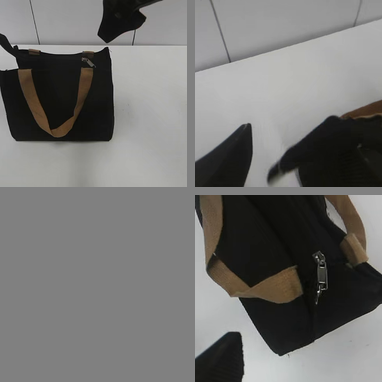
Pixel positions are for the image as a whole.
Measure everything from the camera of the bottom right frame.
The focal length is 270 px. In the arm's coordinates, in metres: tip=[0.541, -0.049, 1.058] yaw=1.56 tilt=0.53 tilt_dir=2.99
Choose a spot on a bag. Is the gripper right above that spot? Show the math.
Bag: pixel (264, 240)
Going straight down, the gripper lands at: (297, 330)
Gap right in the picture ≈ -0.036 m
Gap up in the picture ≈ 0.088 m
Picture right, in the arm's axes = (cos(yaw), sin(yaw)) = (cos(1.56), sin(1.56)) = (0.011, 1.000)
Picture up, in the arm's axes = (-sin(yaw), cos(yaw)) = (-1.000, 0.011)
Move = gap right · picture right + gap up · picture up = -0.036 · (0.011, 1.000) + 0.088 · (-1.000, 0.011) = (-0.088, -0.035) m
New position = tip + move = (0.541, -0.049) + (-0.088, -0.035) = (0.453, -0.084) m
Length of the move = √((-0.088)² + (-0.035)²) = 0.095 m
Lined up (within 0.02 m)? 0.095 ≥ 0.02, so no
